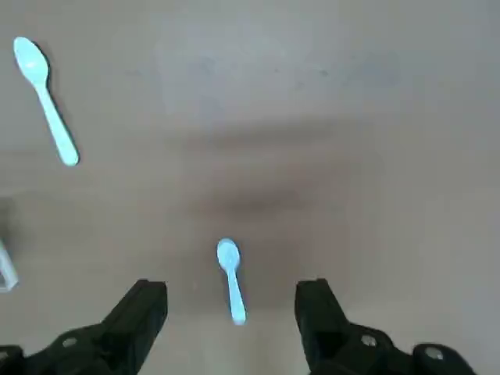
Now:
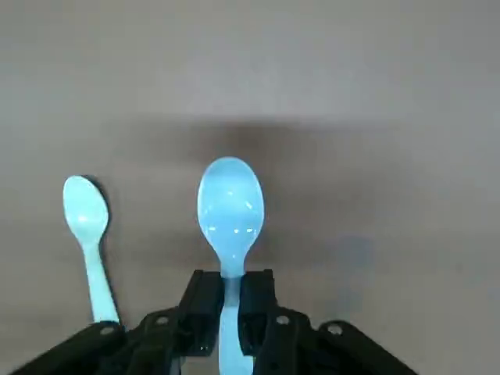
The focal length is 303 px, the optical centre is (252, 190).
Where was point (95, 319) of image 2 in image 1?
[57, 144]
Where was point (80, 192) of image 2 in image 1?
[26, 51]
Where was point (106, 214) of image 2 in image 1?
[47, 66]
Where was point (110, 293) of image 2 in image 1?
[62, 123]
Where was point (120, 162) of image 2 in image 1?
[48, 29]
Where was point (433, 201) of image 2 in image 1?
[248, 27]
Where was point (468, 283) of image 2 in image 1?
[285, 82]
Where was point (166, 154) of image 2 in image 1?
[75, 19]
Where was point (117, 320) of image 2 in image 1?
[70, 142]
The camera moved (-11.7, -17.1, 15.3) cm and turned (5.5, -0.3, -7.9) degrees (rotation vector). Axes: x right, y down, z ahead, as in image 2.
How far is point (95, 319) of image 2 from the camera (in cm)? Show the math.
Match in image 1: (57, 144)
Lens distortion: small
Corrected for the turn = (57, 144) rotated by (-5.5, 0.3, 7.9) degrees = (68, 148)
Disparity in y = 148 - 319 = -171 px
Pixels from centre = 148 - 190 = -42 px
Depth = (focal length * move down - pixels from centre * move ahead) / disparity = (303 * (-17.1) - (-42) * 15.3) / (-171) = (-5181.3 - (-642.6)) / (-171) = -4538.7 / (-171) = 26.5 cm
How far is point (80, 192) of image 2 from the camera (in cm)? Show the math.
Match in image 1: (26, 51)
Lens distortion: small
Corrected for the turn = (26, 51) rotated by (-5.5, 0.3, 7.9) degrees = (56, 57)
Disparity in y = 57 - 192 = -135 px
Pixels from centre = 57 - 190 = -133 px
Depth = (focal length * move down - pixels from centre * move ahead) / disparity = (303 * (-17.1) - (-133) * 15.3) / (-135) = (-5181.3 - (-2034.9)) / (-135) = -3146.4 / (-135) = 23.3 cm
